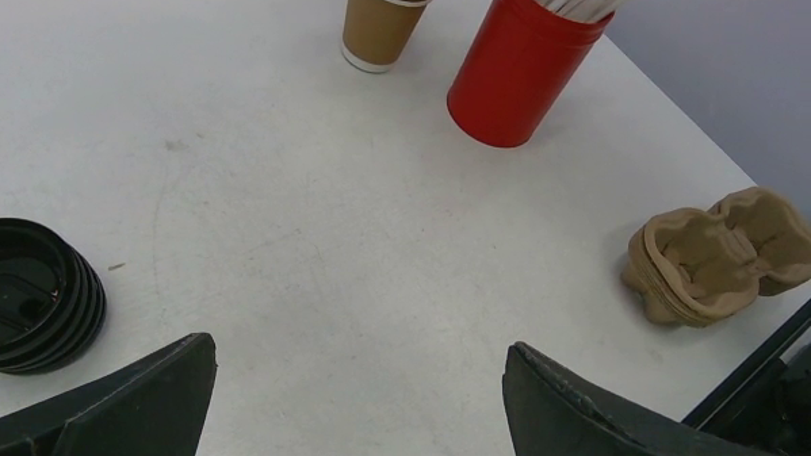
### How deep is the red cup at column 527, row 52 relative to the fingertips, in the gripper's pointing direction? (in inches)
About 15.2 inches.

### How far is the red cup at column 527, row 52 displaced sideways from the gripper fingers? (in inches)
5.3 inches to the right.

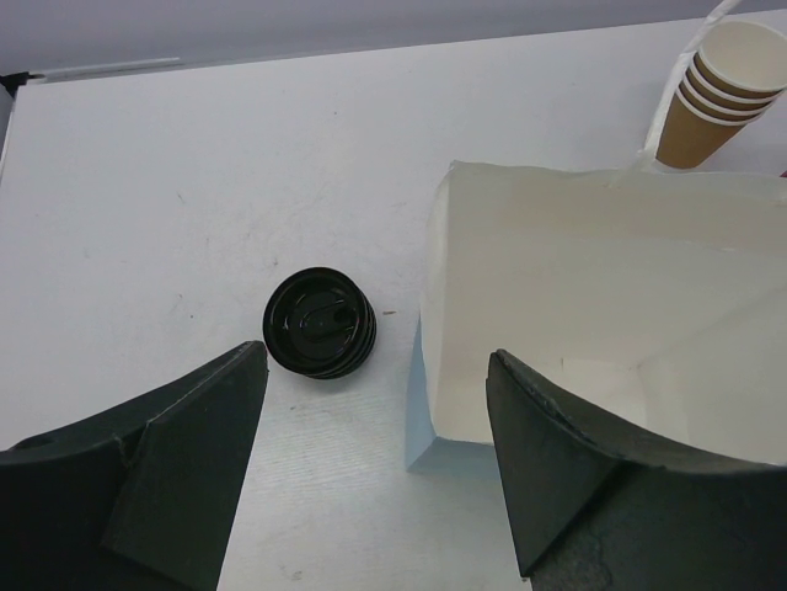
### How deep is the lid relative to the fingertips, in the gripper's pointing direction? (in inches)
About 6.5 inches.

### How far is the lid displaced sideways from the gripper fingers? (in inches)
2.3 inches to the left.

